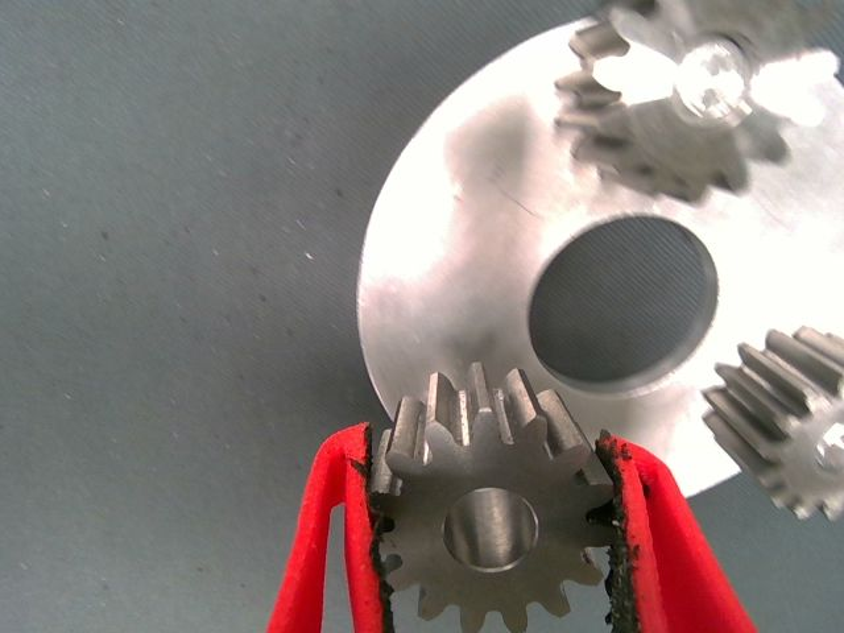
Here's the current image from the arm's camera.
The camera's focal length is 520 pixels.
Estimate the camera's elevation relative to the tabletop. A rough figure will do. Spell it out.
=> Thirteen centimetres.
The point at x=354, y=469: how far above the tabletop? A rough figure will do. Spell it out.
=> Six centimetres.
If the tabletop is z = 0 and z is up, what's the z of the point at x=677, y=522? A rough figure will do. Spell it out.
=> Eight centimetres.
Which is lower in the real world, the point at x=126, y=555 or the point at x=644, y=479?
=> The point at x=126, y=555.
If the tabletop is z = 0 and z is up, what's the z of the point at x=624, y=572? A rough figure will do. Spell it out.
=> Eight centimetres.
